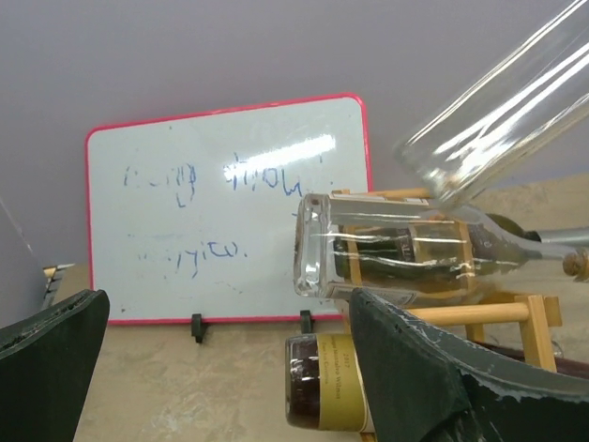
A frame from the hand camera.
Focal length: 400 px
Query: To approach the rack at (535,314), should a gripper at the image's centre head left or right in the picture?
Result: right
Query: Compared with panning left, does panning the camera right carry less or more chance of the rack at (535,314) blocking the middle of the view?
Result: more
